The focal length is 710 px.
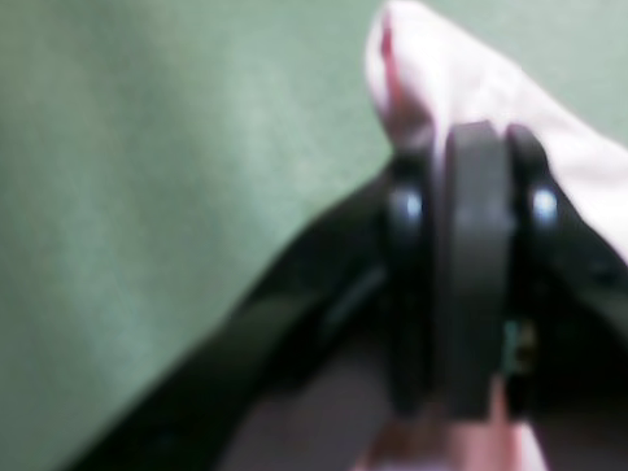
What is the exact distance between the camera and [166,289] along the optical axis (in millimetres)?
173

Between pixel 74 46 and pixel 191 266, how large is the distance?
6.6 cm

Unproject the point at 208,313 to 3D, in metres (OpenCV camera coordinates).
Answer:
(-0.023, 0.018, 0.170)

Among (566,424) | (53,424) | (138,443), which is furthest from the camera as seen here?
(53,424)

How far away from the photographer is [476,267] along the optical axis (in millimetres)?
96

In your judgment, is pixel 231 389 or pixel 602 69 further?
pixel 602 69

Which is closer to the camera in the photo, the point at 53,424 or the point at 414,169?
the point at 414,169

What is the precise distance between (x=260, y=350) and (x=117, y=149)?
12.0 centimetres

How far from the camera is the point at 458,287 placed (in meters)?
0.10

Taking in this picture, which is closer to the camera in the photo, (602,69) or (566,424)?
(566,424)

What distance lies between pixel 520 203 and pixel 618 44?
0.10 m

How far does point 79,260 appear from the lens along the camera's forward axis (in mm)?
177

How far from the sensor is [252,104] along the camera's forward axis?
0.18 meters

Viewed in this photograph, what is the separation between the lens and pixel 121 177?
18.1 centimetres

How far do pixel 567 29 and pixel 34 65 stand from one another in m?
0.14

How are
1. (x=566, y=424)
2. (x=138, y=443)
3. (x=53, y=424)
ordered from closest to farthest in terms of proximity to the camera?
1. (x=138, y=443)
2. (x=566, y=424)
3. (x=53, y=424)

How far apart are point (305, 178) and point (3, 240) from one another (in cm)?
7.1

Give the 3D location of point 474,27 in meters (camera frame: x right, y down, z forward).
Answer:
(0.042, -0.054, 0.178)

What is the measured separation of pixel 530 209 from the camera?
0.315 feet

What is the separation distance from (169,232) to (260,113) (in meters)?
0.04

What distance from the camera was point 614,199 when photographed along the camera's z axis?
156mm

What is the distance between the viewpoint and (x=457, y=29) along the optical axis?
17.9 cm

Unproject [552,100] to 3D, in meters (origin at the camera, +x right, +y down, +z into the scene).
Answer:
(0.061, -0.034, 0.171)
